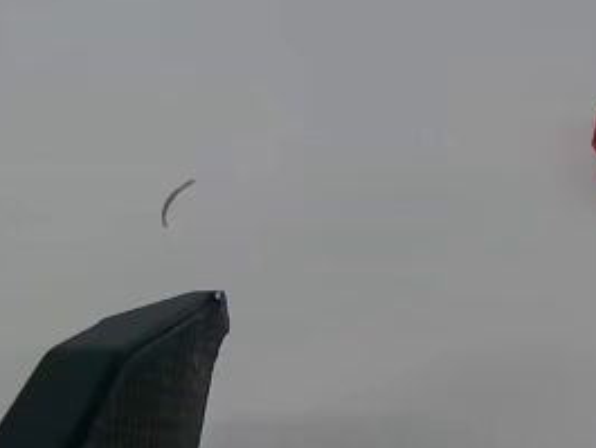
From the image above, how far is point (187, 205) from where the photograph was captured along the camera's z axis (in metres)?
0.178

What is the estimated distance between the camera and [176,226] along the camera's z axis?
173 mm

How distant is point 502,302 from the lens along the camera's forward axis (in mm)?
154

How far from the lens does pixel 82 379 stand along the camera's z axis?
0.076 m

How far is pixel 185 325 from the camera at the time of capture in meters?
0.092

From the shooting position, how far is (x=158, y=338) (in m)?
0.084

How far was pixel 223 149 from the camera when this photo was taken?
0.194 meters

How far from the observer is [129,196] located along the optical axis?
181mm
